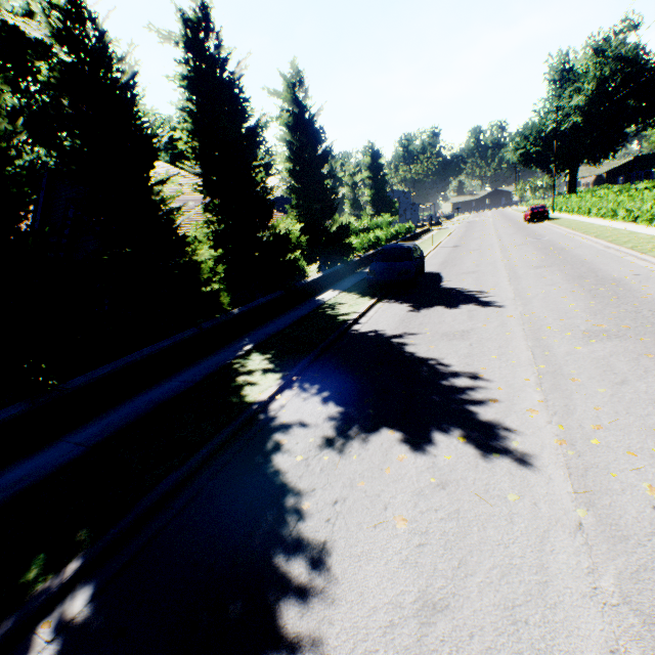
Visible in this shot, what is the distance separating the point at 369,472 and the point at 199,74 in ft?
42.7

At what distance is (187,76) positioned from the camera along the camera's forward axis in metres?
10.7

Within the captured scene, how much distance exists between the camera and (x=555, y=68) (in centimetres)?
5375

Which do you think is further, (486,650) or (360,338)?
(360,338)

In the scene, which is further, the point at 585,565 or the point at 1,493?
the point at 1,493

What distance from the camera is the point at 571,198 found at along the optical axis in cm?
3512

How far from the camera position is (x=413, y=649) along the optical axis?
89.8 inches

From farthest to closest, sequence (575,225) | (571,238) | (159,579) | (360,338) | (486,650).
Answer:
(575,225)
(571,238)
(360,338)
(159,579)
(486,650)

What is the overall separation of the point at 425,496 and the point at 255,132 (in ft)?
41.0

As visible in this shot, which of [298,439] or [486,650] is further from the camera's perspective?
[298,439]

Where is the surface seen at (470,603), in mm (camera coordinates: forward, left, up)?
(2490, -1086, -2097)

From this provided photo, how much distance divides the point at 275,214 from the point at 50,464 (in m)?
17.9

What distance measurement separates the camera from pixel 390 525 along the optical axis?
10.6 ft

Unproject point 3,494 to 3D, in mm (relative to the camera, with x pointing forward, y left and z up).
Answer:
(4508, 4459, -2303)

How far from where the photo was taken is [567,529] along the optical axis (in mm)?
2912

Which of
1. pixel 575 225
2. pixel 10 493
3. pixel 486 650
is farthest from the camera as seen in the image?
pixel 575 225

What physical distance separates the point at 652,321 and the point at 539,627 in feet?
23.7

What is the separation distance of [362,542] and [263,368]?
4.74 metres

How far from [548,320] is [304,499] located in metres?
7.05

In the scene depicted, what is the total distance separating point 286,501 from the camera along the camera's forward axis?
12.3 ft

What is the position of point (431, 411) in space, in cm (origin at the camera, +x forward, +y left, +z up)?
(494, -157, -127)

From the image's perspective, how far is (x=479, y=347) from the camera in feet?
22.5

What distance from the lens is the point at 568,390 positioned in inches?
193
